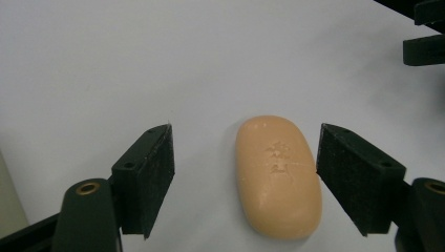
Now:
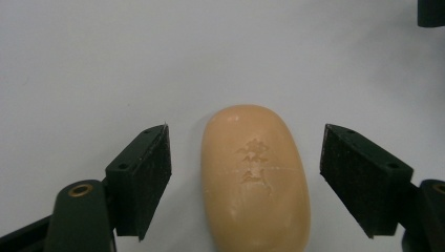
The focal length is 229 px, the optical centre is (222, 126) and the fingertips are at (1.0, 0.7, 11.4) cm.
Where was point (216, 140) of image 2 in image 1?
[249, 141]
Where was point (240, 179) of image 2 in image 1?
[269, 170]
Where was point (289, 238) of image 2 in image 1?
[307, 219]
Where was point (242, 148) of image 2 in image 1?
[270, 147]
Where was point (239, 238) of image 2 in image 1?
[270, 214]
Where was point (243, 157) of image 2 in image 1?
[271, 154]
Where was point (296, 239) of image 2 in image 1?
[312, 219]
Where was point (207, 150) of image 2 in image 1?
[241, 148]
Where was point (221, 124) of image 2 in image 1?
[252, 129]
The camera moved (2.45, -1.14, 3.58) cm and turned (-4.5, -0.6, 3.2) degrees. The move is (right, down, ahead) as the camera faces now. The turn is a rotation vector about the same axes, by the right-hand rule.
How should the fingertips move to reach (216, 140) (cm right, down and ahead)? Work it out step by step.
Match in image 1: (249, 141)
Lens distortion: small
Without the rotation = (249, 141) rotated by (4.5, 0.6, -3.2) degrees = (252, 121)
Shift in x = 252 - 216 = 36 px
Pixels from centre = 252 - 222 = 30 px
Depth = (focal length * move right - pixels from centre * move ahead) / shift = (229 * 2.45 - 30 * 3.58) / 36 = (561.05 - 107.4) / 36 = 453.65 / 36 = 12.6 cm
Right of the camera = (x - centre x) * depth / focal length = (216 - 222) * 12.6 / 229 = -0.3 cm
Down from the camera = (y - centre y) * depth / focal length = (140 - 126) * 12.6 / 229 = 0.8 cm
Offset = (right, down, depth) - fingertips = (-0.3, 0.8, 12.6) - (1.0, 0.7, 11.4) = (-1.3, 0.1, 1.2) cm
Is that point where the fingertips would close? maybe
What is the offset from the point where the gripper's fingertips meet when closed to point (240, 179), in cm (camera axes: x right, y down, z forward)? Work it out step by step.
Match in image 1: (269, 170)
Lens distortion: small
Without the rotation = (269, 170) rotated by (4.5, 0.6, -3.2) degrees = (273, 149)
Shift in x = 273 - 240 = 33 px
Pixels from centre = 273 - 222 = 51 px
Depth = (focal length * move right - pixels from centre * move ahead) / shift = (229 * 2.45 - 51 * 3.58) / 33 = (561.05 - 182.58) / 33 = 378.47 / 33 = 11.5 cm
Right of the camera = (x - centre x) * depth / focal length = (240 - 222) * 11.5 / 229 = 0.9 cm
Down from the camera = (y - centre y) * depth / focal length = (179 - 126) * 11.5 / 229 = 2.7 cm
Offset = (right, down, depth) - fingertips = (0.9, 2.7, 11.5) - (1.0, 0.7, 11.4) = (-0.1, 2.0, 0.1) cm
Is that point where the fingertips would close? no
